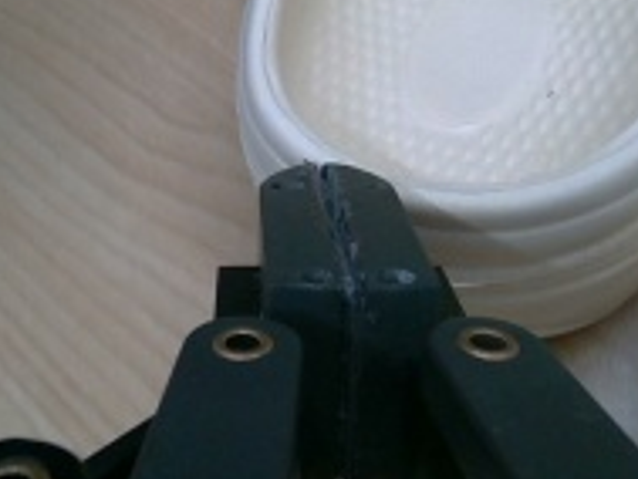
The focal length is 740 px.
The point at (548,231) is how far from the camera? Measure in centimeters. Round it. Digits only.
10

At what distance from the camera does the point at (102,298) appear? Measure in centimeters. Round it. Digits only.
17

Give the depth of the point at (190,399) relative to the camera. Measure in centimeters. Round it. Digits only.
6

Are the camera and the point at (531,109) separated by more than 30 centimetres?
No.

